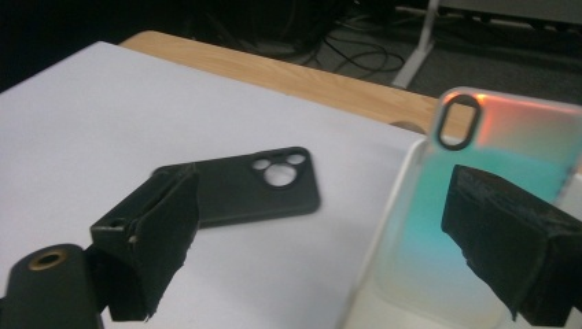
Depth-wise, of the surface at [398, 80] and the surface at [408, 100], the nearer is the surface at [408, 100].
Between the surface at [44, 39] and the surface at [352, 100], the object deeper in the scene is the surface at [44, 39].
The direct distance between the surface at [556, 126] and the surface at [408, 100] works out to 9.7 inches.
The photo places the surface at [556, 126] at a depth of 6.1 inches.
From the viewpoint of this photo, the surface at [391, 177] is 11.3 inches away.
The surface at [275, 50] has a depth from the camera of 66.1 inches.
